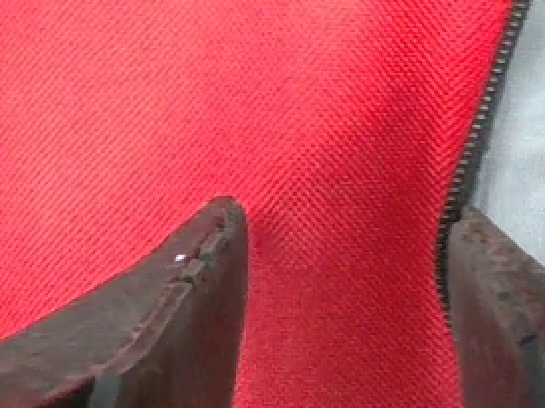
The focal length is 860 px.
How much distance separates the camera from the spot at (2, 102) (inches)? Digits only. 7.0
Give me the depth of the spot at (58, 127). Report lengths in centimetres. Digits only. 17.6
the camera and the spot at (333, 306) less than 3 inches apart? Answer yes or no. No.
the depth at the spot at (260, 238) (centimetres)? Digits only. 16.5
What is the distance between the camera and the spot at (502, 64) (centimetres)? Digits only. 14.4
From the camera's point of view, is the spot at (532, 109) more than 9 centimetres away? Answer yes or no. Yes.
